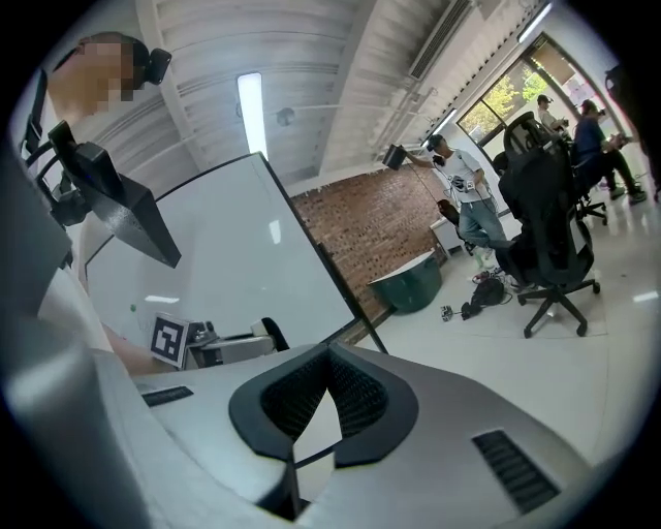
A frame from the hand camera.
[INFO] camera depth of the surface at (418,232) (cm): 313.6
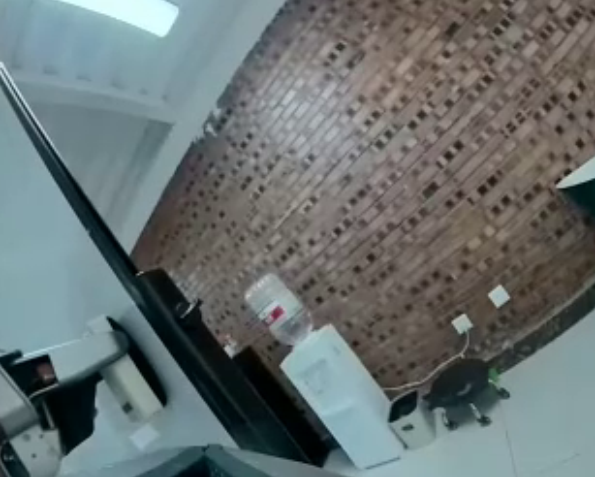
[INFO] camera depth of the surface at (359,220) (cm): 187.1
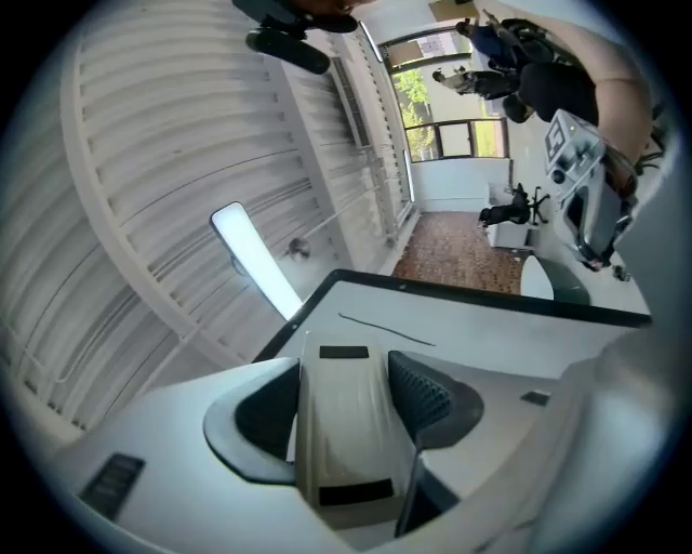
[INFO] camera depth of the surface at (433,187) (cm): 433.0
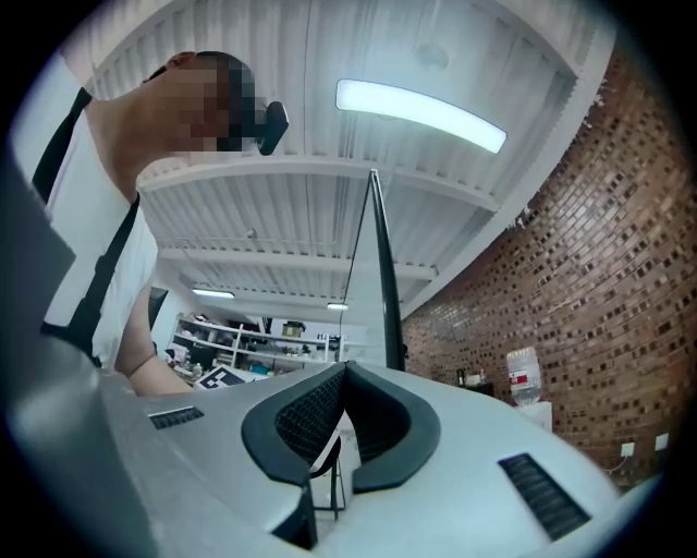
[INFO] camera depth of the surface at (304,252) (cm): 271.0
